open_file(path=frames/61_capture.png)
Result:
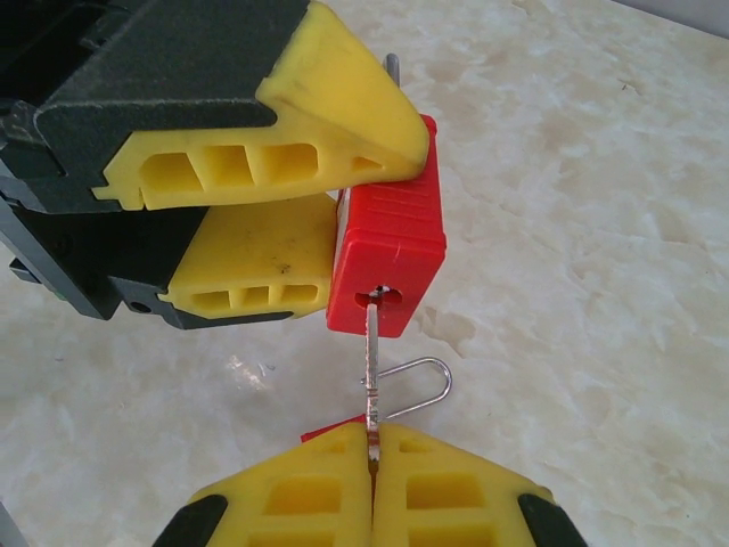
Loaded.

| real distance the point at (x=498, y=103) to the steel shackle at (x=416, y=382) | 28.1 cm |
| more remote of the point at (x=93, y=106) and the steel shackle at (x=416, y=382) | the steel shackle at (x=416, y=382) |
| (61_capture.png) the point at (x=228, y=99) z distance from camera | 7.5 cm |
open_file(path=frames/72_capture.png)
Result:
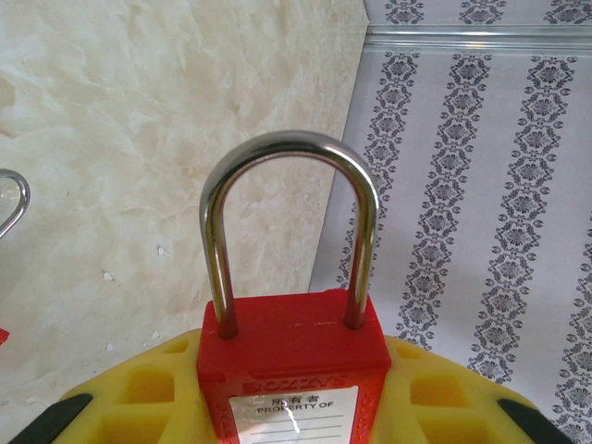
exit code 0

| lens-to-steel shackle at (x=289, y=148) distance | 6.0 cm |
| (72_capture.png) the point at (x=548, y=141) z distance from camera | 63.9 cm |
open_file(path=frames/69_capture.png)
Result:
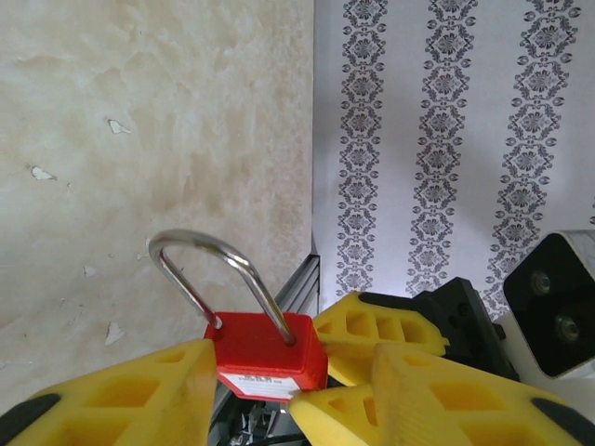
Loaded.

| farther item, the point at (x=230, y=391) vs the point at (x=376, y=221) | the point at (x=376, y=221) |
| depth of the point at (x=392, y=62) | 59.8 cm |
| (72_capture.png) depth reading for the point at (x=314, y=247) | 67.9 cm |
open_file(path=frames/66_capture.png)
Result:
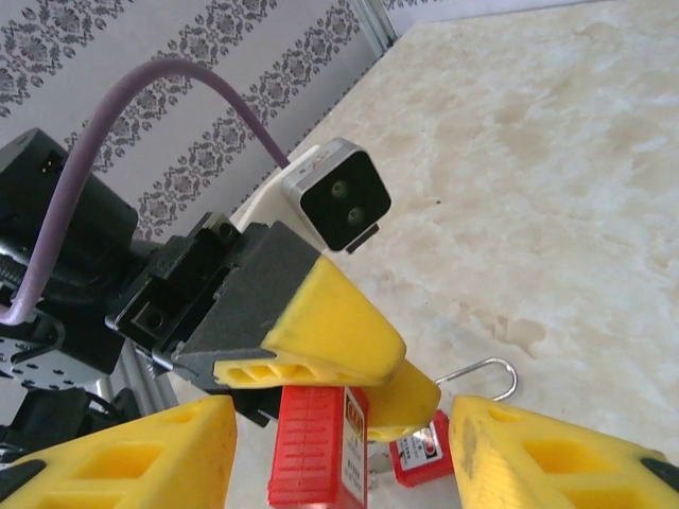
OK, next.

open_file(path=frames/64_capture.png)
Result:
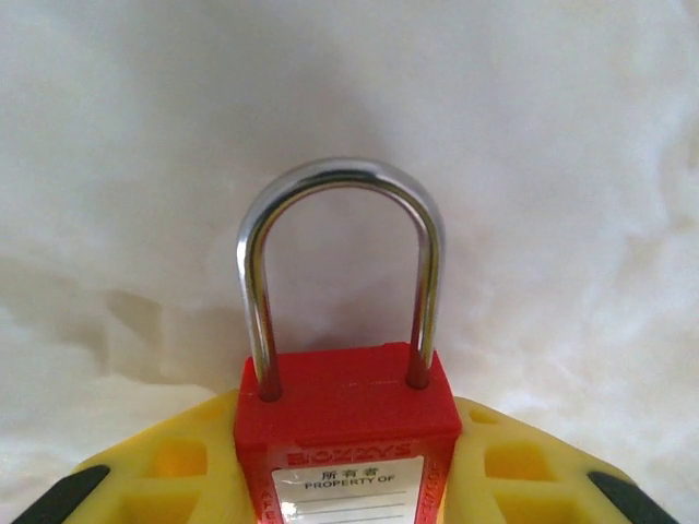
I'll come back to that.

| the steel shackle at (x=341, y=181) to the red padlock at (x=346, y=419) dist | 4.0 cm |
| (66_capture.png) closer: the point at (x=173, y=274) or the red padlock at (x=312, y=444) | the red padlock at (x=312, y=444) |
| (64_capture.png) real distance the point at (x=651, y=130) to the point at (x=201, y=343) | 9.7 cm |
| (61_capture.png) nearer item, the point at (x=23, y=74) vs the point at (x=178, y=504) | the point at (x=23, y=74) |
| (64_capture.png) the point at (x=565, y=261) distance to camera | 9.8 cm |
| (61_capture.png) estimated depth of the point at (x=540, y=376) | 30.0 cm |
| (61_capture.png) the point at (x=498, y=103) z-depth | 42.4 cm |
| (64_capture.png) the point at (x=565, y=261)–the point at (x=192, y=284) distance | 8.1 cm |
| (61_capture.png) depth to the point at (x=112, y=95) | 7.3 cm |
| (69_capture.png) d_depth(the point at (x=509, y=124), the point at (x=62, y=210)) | 40.2 cm |
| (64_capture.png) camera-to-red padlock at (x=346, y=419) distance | 7.1 cm |
